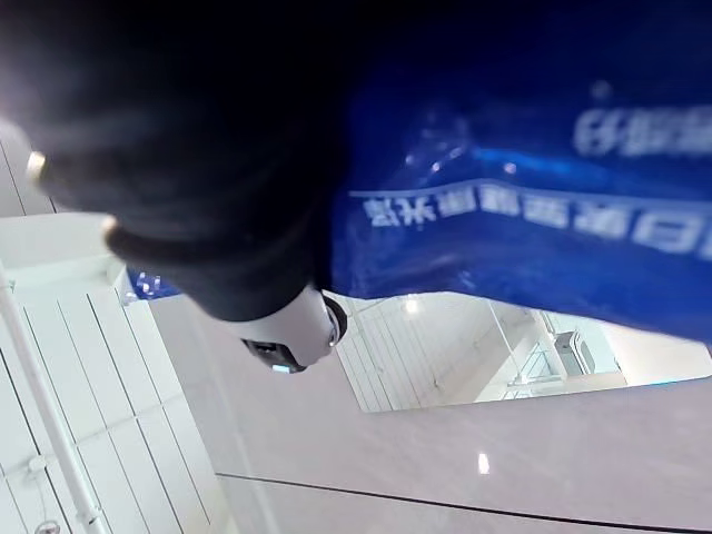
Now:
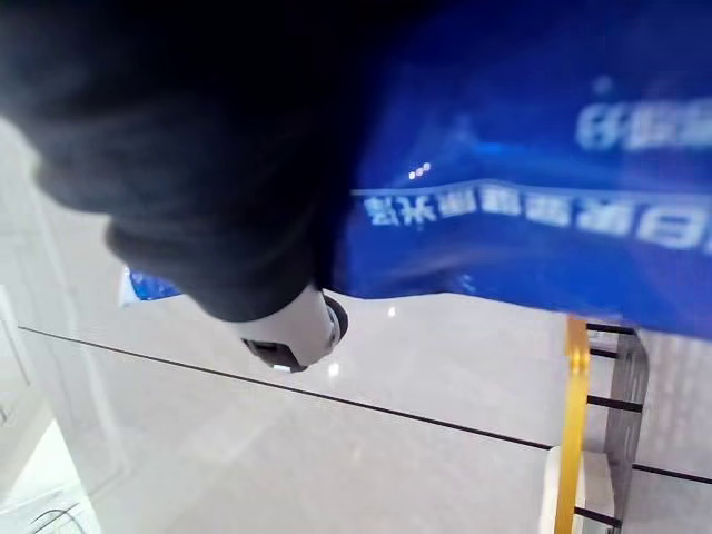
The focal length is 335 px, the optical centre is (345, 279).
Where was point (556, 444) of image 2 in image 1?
out of view
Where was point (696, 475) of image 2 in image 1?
out of view
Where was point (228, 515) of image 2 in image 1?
out of view
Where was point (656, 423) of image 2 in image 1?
out of view
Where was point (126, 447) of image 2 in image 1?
out of view
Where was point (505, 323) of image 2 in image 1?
out of view
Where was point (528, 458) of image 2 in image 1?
out of view
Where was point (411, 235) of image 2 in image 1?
on the gripper
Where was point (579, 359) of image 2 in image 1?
out of view
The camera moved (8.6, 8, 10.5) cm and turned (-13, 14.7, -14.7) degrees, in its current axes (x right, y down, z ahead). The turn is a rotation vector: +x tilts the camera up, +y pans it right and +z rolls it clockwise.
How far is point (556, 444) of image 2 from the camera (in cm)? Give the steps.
Same point in image 1: out of view, so can't triangulate
Depth by eye ≈ 36.0 cm
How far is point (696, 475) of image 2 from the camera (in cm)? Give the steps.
Same point in image 1: out of view, so can't triangulate
Depth by eye ≈ 30.9 cm
